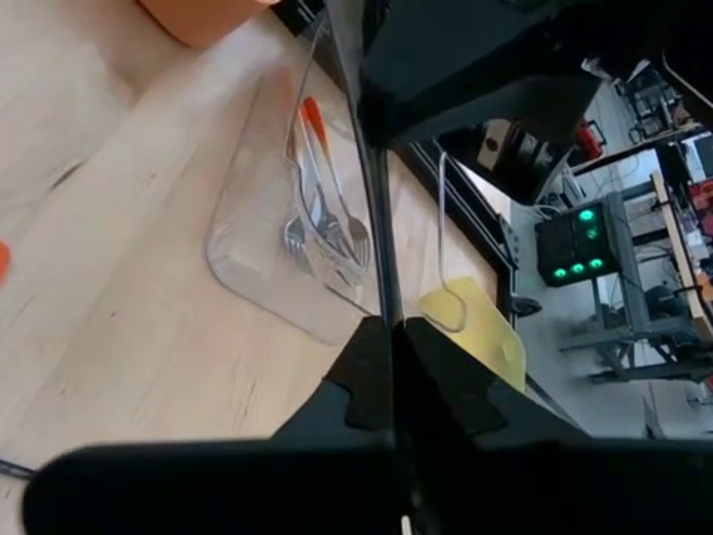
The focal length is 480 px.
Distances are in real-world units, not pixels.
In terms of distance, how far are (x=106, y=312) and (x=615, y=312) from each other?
11.961 feet

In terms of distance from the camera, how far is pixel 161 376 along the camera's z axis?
27.2 centimetres

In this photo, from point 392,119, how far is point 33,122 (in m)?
0.23

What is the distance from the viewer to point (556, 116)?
15.7cm

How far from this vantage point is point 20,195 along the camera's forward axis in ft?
0.79

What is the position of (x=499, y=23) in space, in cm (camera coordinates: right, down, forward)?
(3.3, -5.7, 11.3)

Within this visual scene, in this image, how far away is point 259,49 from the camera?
1.398 feet

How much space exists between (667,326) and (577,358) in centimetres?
66.2

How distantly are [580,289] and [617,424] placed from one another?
3.343 ft

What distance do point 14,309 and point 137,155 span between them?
0.12m

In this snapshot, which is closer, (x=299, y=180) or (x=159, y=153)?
(x=159, y=153)

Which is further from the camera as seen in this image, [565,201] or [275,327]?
[565,201]

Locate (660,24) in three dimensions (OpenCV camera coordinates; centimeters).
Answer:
(9.4, -7.5, 15.0)

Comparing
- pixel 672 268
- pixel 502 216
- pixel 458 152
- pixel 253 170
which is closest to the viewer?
pixel 458 152

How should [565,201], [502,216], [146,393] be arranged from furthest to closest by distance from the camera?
[565,201] → [502,216] → [146,393]

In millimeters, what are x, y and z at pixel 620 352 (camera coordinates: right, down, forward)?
(1848, 599, 3421)

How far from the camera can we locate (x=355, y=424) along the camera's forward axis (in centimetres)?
6.1

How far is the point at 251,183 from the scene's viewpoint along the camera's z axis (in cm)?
37.1

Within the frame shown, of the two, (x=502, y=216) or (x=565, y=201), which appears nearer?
(x=502, y=216)

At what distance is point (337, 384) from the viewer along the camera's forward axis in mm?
73

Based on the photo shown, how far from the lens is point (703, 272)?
2978mm

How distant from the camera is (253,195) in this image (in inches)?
14.52
